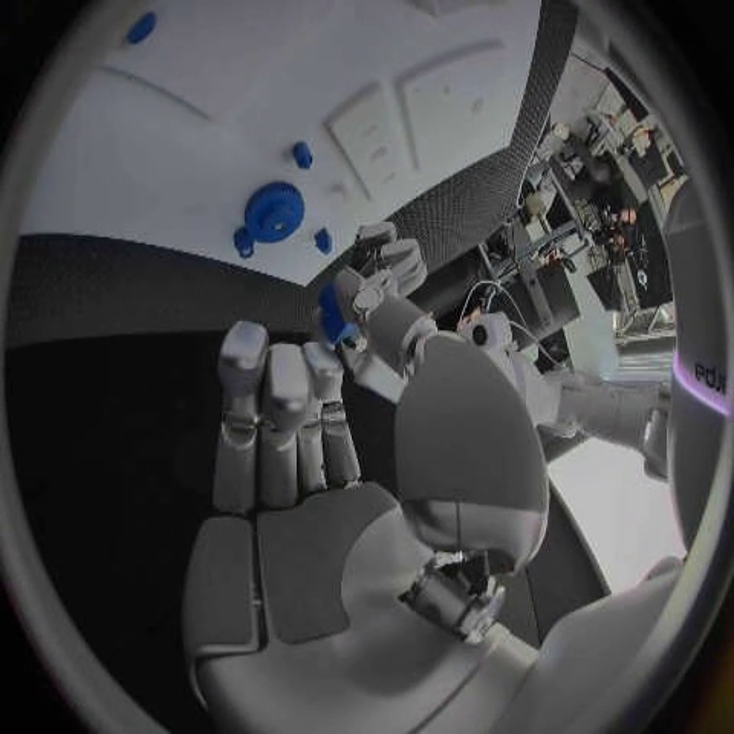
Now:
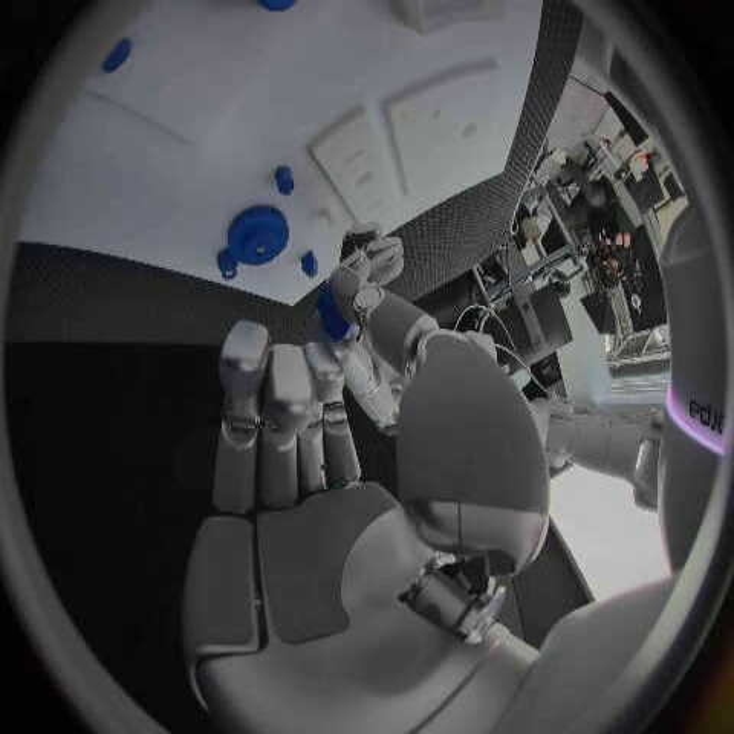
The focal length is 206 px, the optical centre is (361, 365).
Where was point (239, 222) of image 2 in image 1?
[256, 200]
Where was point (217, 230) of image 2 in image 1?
[234, 208]
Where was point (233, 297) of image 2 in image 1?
[246, 279]
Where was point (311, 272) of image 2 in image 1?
[325, 249]
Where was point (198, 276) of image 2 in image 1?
[213, 257]
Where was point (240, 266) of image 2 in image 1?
[257, 245]
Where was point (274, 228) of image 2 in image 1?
[291, 205]
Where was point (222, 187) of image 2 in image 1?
[240, 164]
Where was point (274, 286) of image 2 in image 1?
[289, 265]
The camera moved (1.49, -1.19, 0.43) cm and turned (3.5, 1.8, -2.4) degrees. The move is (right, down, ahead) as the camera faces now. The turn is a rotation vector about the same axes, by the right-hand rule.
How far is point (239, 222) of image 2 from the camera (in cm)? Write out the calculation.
In image 1: (256, 200)
Lens distortion: too large to triangulate
Estimated depth ≈ 14.4 cm
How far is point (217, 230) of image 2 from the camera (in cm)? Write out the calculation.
In image 1: (234, 208)
Lens distortion: too large to triangulate
Estimated depth ≈ 14.6 cm
